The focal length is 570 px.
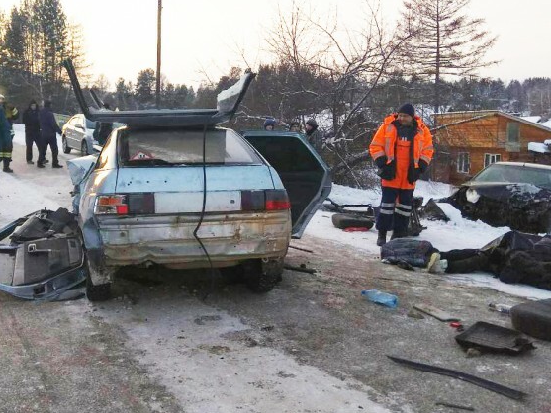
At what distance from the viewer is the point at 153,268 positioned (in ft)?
18.1

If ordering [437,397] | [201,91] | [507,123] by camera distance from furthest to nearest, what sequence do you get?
1. [507,123]
2. [201,91]
3. [437,397]

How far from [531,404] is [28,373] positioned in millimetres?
2893

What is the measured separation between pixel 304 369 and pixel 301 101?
12194 mm

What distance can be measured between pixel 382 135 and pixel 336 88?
7.35 m

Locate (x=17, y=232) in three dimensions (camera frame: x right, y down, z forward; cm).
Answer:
(-263, 27, 588)

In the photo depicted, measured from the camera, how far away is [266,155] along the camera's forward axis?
19.7 feet

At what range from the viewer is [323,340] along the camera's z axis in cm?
407

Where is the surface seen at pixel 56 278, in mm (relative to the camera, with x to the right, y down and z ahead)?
(-1877, 616, 4945)

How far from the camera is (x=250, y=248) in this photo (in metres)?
4.42

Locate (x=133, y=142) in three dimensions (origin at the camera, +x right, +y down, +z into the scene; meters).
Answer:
(-1.21, -0.54, 4.88)

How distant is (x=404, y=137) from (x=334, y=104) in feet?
24.6

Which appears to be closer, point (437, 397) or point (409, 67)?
point (437, 397)

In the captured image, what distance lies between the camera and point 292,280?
567 centimetres

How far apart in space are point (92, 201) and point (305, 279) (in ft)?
7.66

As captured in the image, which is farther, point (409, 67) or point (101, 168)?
point (409, 67)

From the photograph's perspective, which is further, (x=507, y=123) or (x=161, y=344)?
(x=507, y=123)

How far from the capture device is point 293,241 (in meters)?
7.72

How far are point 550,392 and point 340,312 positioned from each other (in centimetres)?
177

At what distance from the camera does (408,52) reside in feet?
47.0

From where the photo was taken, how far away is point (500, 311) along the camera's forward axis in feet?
16.3

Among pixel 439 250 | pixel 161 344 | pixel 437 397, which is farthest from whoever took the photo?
pixel 439 250

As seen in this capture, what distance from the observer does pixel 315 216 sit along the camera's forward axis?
386 inches
